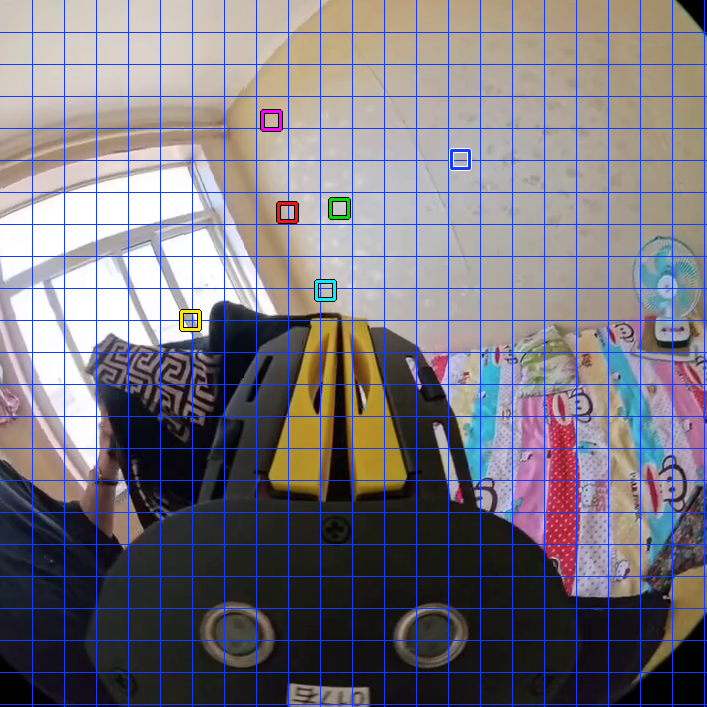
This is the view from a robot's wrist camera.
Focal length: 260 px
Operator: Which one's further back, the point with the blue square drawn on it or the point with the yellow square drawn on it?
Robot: the point with the yellow square drawn on it
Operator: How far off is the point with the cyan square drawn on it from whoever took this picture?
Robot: ~2.07 m
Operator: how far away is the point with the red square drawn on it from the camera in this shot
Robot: ~1.85 m
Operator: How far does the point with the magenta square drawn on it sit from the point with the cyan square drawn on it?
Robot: ~1.45 m
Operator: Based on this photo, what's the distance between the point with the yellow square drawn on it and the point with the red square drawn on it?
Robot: ~1.12 m
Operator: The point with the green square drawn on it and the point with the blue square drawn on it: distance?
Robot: ~0.85 m
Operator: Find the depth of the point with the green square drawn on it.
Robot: ~1.61 m
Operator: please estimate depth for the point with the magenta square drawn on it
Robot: ~1.44 m
